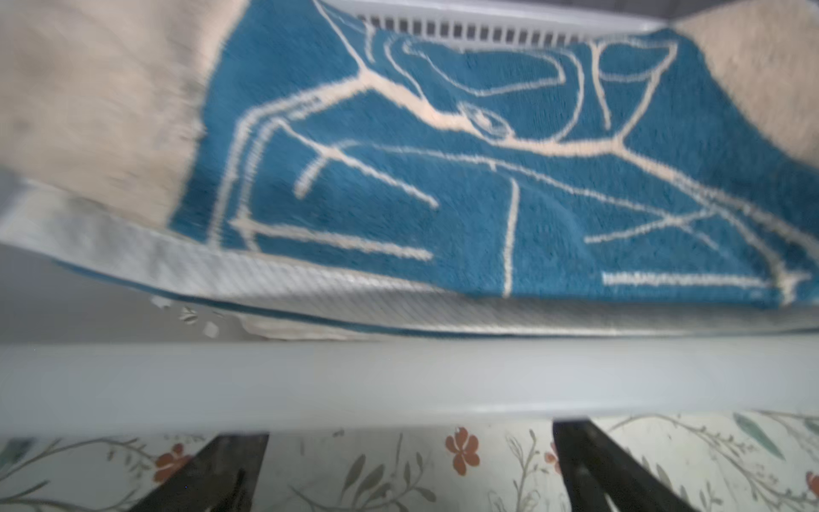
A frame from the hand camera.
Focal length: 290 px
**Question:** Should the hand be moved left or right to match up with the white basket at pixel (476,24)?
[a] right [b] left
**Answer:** a

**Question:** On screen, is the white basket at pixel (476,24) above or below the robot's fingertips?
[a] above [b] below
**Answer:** a

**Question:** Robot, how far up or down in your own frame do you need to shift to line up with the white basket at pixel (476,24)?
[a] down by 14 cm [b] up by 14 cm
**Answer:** b

